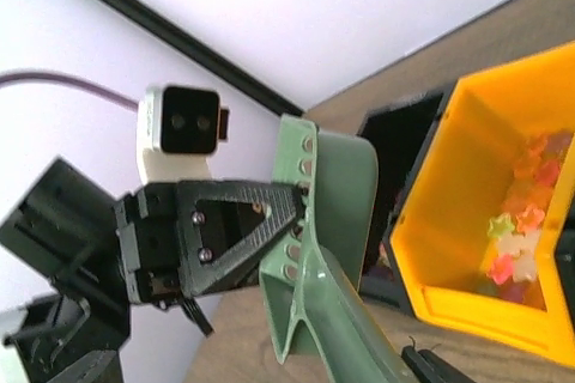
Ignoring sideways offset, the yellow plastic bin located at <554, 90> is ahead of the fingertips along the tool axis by 9.6in.
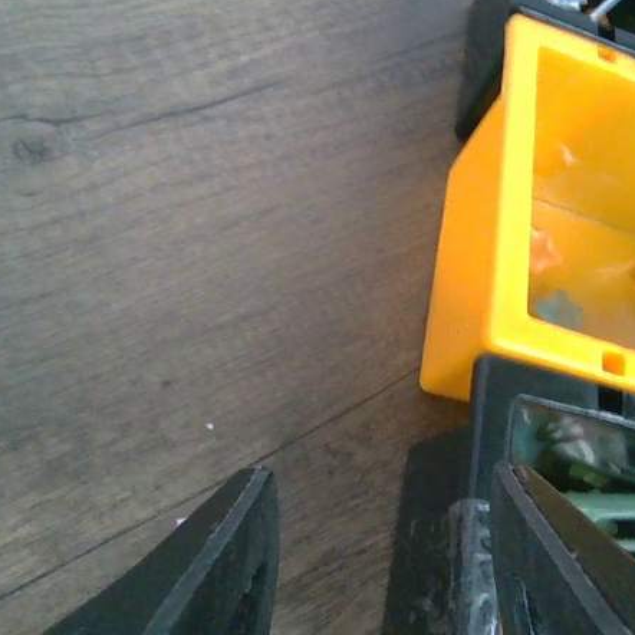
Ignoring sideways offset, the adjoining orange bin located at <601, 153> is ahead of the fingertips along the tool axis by 6.1in.
